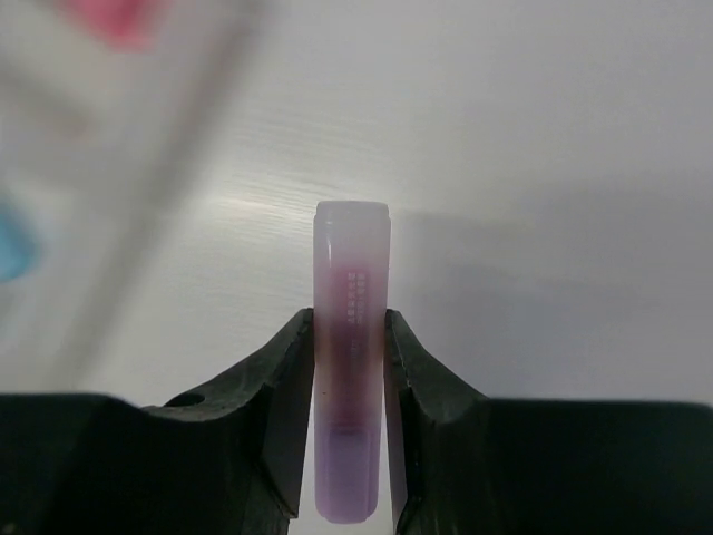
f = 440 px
Question: Camera-to-point (298, 417) range (cm)? Tell me briefly.
Answer: 10.8 centimeters from the camera.

Question: What is the depth value of point (162, 101) (cm)? Tell me briefly.
Answer: I'd estimate 24.8 centimeters.

Question: Taking depth into account, what's the distance between point (106, 308) and the purple highlighter at pixel (351, 336) (cm)? Tell me briefly.
Answer: Somewhere around 20.0 centimeters.

